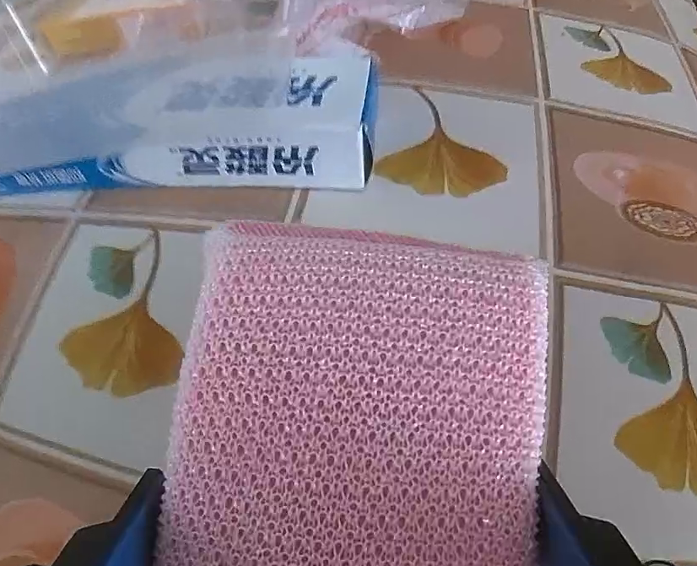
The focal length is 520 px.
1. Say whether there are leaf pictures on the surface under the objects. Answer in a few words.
Yes, there are.
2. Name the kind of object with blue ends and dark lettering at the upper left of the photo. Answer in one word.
Box
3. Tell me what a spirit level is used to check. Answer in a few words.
Whether a surface is level
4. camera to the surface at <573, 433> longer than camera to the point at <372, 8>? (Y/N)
N
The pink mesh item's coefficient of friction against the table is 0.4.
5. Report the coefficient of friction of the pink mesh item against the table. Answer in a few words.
It is 0.4.
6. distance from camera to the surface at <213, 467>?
10.0cm
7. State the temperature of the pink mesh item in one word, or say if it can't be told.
Unknown
